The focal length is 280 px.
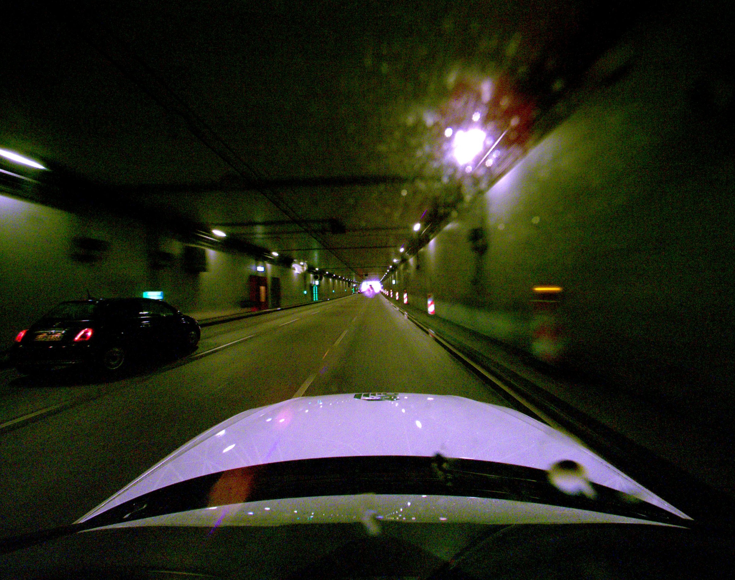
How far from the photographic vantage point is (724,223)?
2519 millimetres

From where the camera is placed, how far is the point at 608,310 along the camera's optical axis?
3791 mm

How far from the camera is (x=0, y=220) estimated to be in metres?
6.84

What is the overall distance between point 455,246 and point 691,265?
821 centimetres

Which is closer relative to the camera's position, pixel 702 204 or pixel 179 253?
pixel 702 204

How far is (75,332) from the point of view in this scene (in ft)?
15.8

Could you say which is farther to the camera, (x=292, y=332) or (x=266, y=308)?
(x=266, y=308)

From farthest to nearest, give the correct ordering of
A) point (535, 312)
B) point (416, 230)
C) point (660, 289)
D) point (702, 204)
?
point (416, 230), point (535, 312), point (660, 289), point (702, 204)

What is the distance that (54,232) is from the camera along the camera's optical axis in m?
7.97

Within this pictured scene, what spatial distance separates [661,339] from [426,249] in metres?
14.0

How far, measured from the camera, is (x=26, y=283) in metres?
7.32

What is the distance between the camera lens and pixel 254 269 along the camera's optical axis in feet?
69.7

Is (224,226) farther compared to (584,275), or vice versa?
(224,226)

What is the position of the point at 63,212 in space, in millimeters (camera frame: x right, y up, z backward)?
(-9252, 2240, -8232)

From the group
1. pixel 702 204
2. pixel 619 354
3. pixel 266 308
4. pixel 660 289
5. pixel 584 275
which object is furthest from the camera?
pixel 266 308

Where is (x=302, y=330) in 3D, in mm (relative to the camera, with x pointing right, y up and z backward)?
(-2749, -1625, -10735)

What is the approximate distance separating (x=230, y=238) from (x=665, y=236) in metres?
19.4

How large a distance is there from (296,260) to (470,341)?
26564mm

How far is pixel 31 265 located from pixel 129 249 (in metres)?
3.09

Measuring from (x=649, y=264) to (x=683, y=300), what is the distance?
1.72 feet

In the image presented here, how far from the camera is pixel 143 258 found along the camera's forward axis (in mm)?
11040

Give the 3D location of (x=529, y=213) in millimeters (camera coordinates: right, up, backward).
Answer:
(3227, 1529, -5657)

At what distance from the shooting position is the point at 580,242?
431 centimetres
